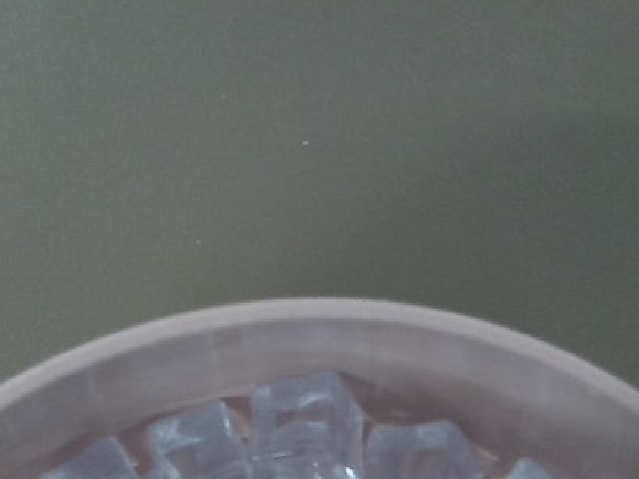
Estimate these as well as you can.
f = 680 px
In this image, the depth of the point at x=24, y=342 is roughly 20.0 cm.
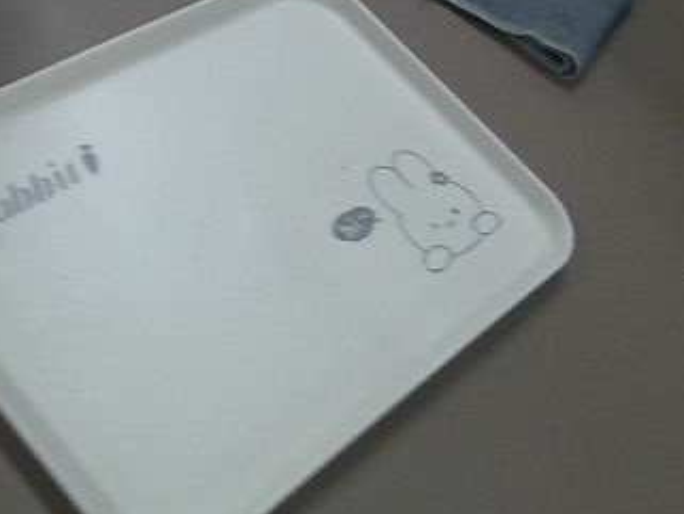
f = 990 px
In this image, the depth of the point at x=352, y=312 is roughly 47.0 cm.
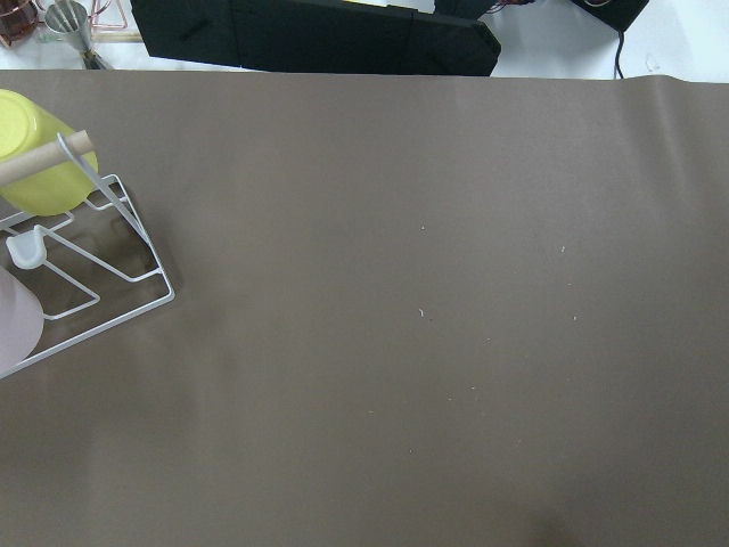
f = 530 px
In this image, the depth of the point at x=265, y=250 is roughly 50.5 cm.
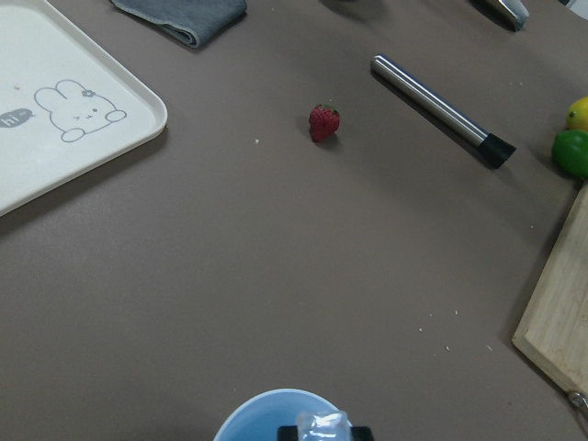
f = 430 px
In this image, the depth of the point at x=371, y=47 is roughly 58.2 cm.
